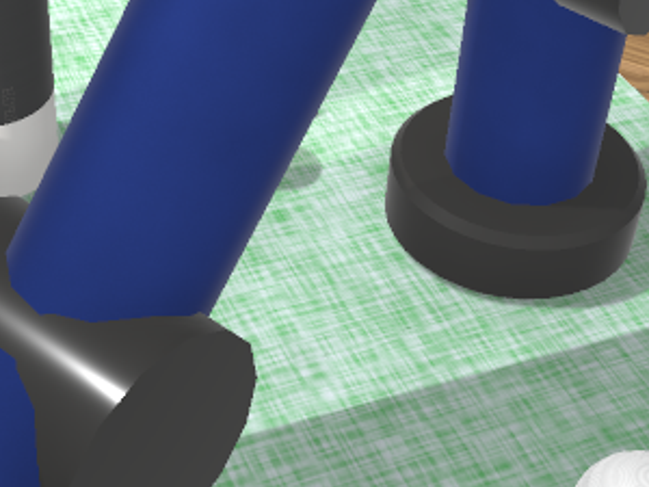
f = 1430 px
Query: How far does the point at 16,111 lie from the point of view of this shot (cm)? A rough figure will do. Write numbers in words.
Result: fifty-nine centimetres
Query: The point at 353,392: less than 30 centimetres from camera?
Result: no
Query: Say the depth of the point at 539,146. Answer in cm. A rough figure will do. Write numbers in words.
Result: fifty-seven centimetres
Query: What depth does the camera see the point at 11,392 at (cm)? A rough figure will do. Write numbers in words.
Result: forty centimetres
Query: nearer the camera? the point at 133,485 or the point at 16,139
Result: the point at 133,485
Query: what is distance of the point at 513,11 to the camera
Answer in cm. A rough figure will do. Write numbers in words.
Result: fifty-three centimetres
